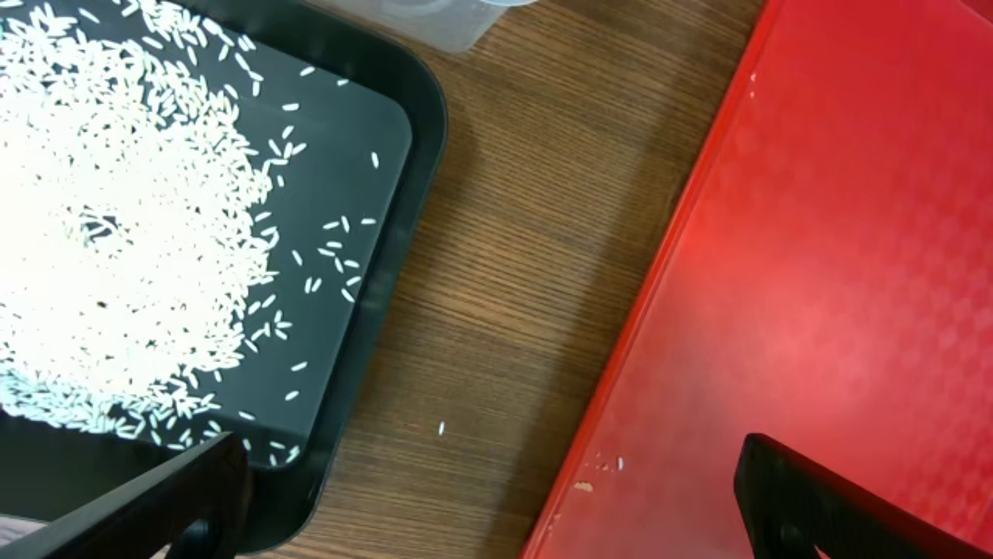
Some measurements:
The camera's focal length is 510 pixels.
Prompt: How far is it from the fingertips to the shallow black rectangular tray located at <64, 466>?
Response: around 18.9 centimeters

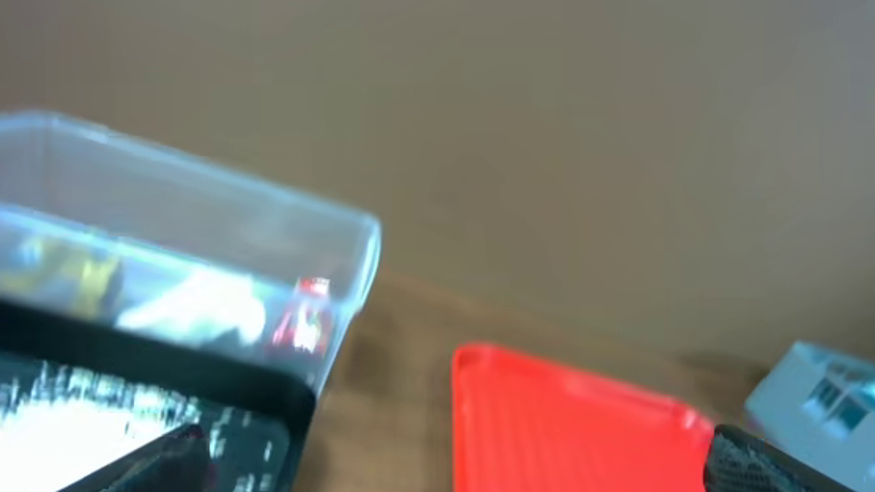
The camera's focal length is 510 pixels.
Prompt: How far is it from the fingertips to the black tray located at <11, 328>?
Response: around 35.0 centimeters

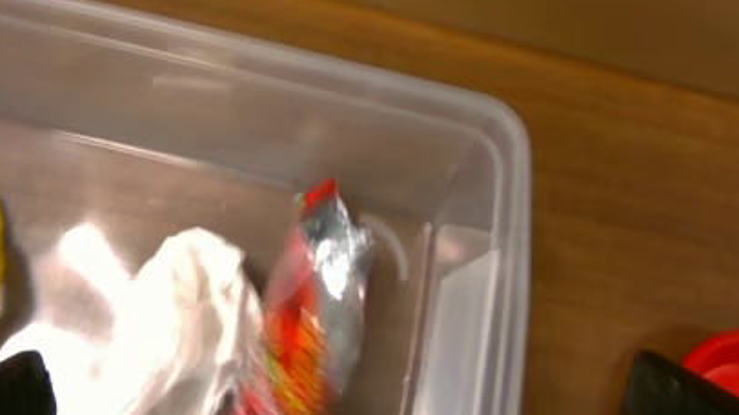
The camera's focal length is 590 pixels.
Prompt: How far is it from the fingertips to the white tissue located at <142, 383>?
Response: around 16.2 centimeters

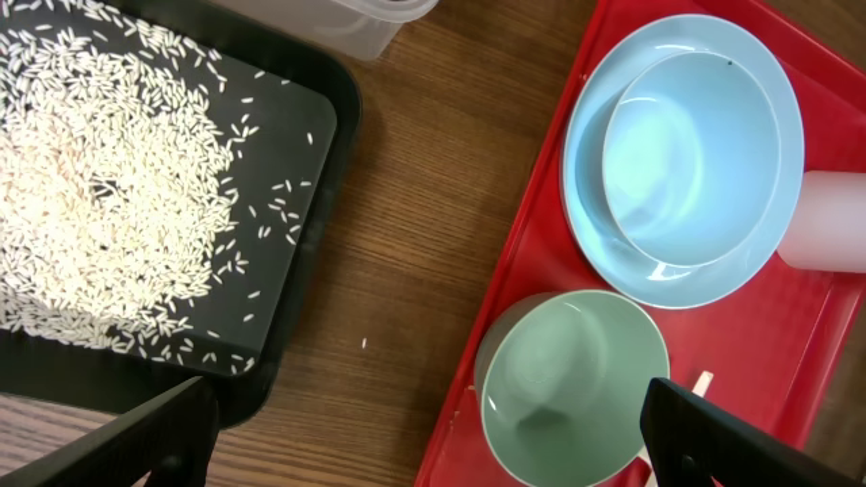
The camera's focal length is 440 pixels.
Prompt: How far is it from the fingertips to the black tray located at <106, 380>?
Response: around 20.0 centimeters

